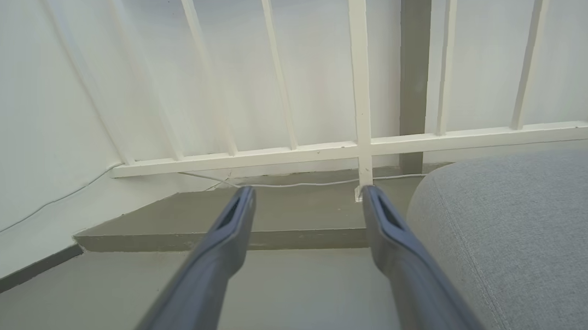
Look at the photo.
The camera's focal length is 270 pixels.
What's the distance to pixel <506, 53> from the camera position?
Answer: 773 mm
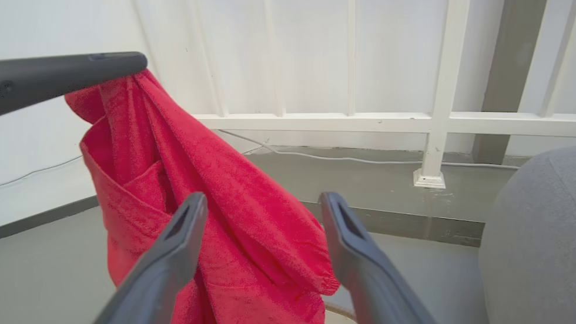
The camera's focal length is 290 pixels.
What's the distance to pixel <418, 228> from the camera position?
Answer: 712 mm
